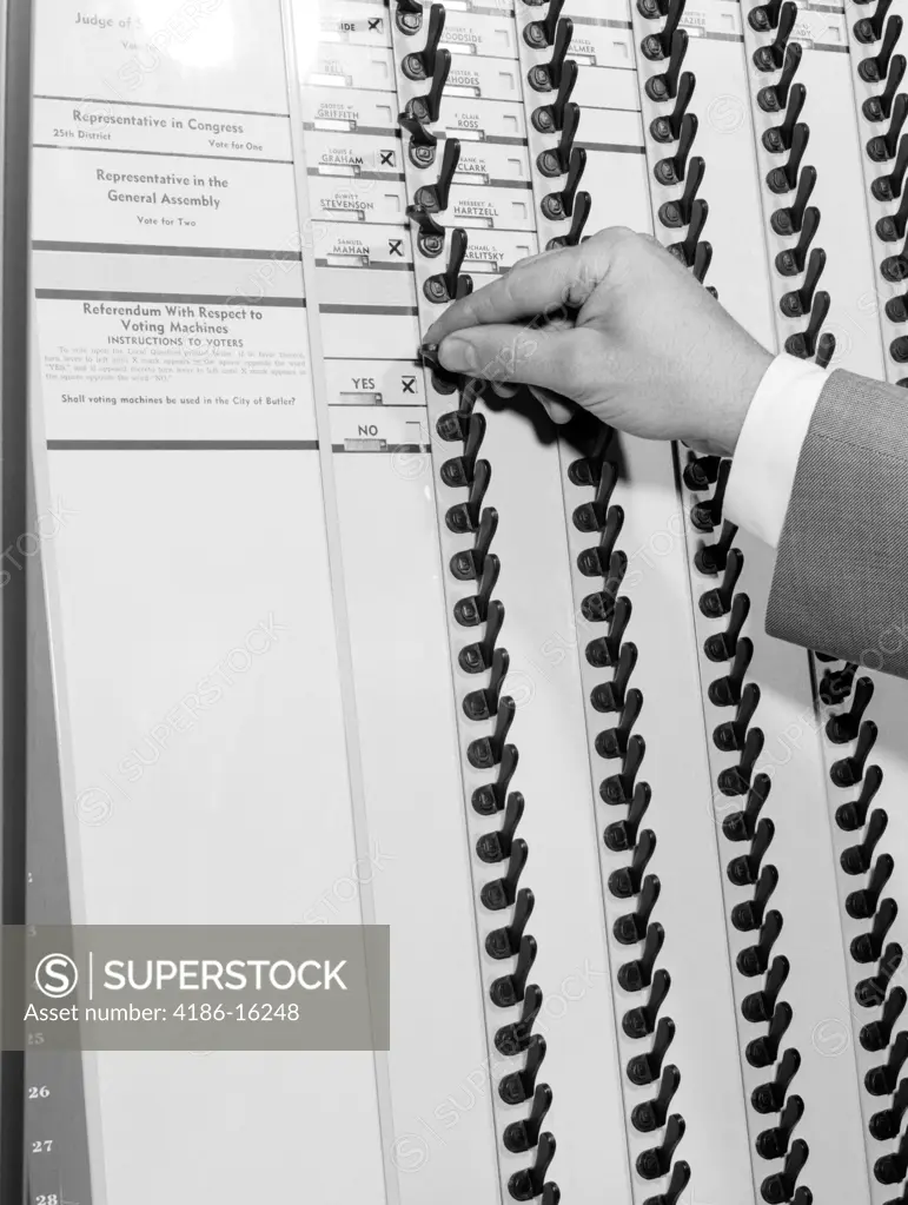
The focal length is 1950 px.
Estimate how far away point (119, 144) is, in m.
0.785
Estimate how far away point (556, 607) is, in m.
0.817
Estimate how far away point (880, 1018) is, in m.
0.842
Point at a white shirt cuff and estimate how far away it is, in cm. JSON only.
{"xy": [771, 447], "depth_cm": 77.7}
